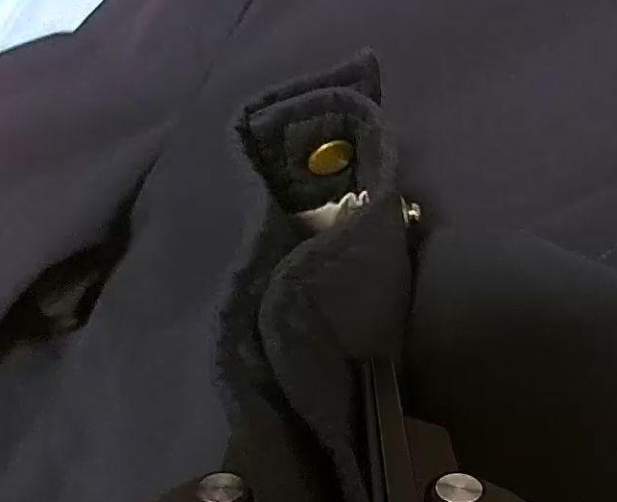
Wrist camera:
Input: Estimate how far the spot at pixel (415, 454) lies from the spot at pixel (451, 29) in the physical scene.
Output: I get 0.12 metres.
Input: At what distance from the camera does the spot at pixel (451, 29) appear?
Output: Estimated at 0.16 metres.
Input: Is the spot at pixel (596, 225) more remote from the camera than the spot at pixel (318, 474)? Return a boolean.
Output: True
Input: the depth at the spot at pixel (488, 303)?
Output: About 0.12 metres.
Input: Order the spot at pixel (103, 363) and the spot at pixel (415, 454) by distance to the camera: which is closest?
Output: The spot at pixel (415, 454) is closest.
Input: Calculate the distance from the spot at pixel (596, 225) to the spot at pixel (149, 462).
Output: They're about 0.12 metres apart.
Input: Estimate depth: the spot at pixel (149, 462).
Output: Maybe 0.14 metres.
